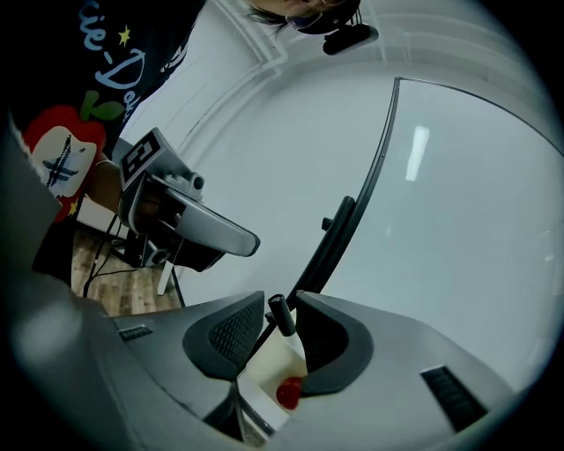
Is the whiteboard marker at (280, 314) further away from the camera than pixel (273, 247)? Answer yes or no. no
I'm checking: pixel (285, 178) further than 200 cm from the camera? Answer yes or no. no
Which lies at a shorter distance from the camera: pixel (244, 186) or pixel (321, 267)? pixel (321, 267)
How far are pixel (273, 247) and the whiteboard marker at (280, 314) from each other? approx. 54.3 cm
Tell me the distance between pixel (270, 150) and pixel (321, 267). approx. 98.9 cm
Where along the depth axis is pixel (313, 118), counting from the camera? approx. 82.6 cm
